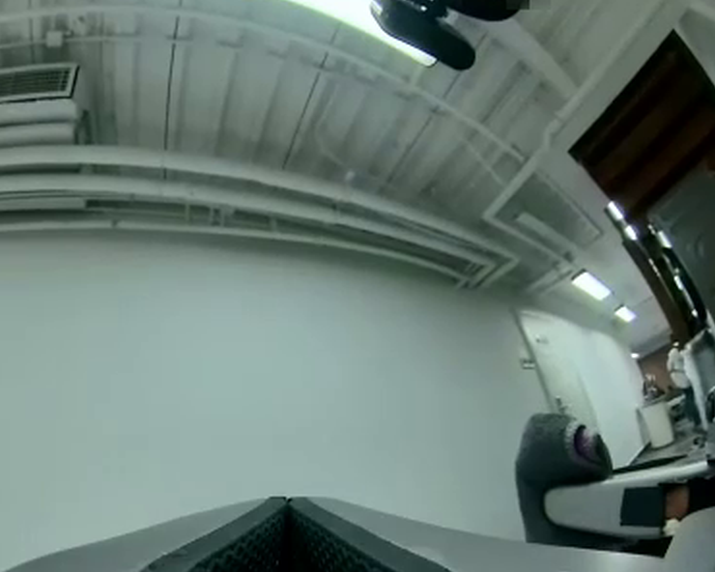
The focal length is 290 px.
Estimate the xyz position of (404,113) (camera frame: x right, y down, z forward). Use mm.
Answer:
(309, -1025, 1725)

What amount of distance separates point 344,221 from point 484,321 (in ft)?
5.151

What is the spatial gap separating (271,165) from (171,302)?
1.036 m

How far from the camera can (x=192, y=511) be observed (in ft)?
2.463

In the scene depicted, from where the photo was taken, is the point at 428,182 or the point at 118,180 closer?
the point at 118,180

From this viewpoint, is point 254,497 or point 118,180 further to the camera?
point 118,180

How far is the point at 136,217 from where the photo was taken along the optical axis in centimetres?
134.2

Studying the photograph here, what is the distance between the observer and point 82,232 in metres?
1.217

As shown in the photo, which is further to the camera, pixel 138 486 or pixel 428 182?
pixel 428 182

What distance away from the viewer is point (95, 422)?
752 millimetres

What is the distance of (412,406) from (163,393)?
1.327 meters

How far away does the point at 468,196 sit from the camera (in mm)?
2364

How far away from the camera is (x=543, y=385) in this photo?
257.8 centimetres

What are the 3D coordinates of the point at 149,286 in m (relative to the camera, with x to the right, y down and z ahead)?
(-1.032, -0.039, 1.247)

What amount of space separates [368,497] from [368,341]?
2.868 feet

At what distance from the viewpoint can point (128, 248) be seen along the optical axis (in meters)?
1.316

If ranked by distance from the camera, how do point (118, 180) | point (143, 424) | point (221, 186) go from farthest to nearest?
point (221, 186) > point (118, 180) > point (143, 424)

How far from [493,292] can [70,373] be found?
340.5 centimetres

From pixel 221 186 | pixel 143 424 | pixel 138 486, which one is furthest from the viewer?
pixel 221 186

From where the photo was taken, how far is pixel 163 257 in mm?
1389

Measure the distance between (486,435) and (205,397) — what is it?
176.7cm

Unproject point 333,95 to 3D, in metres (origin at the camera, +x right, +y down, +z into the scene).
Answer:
(-0.086, -1.046, 1.541)

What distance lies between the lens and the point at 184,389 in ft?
3.401
